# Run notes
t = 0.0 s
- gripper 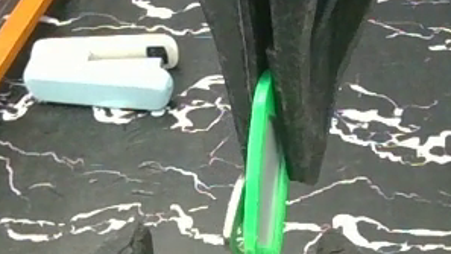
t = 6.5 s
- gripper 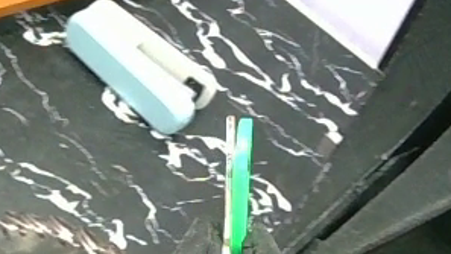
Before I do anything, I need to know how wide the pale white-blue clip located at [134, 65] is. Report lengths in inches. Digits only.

2.0

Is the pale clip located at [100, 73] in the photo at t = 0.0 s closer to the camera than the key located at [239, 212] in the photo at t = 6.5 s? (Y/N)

N

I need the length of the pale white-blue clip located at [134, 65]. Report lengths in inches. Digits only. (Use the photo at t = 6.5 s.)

4.1

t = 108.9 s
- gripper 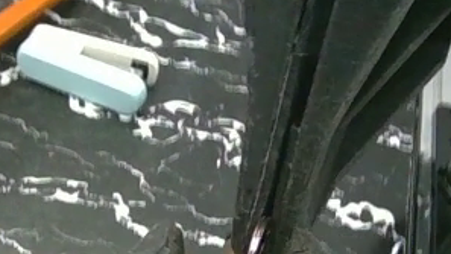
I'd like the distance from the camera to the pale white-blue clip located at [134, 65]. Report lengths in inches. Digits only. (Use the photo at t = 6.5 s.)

17.2

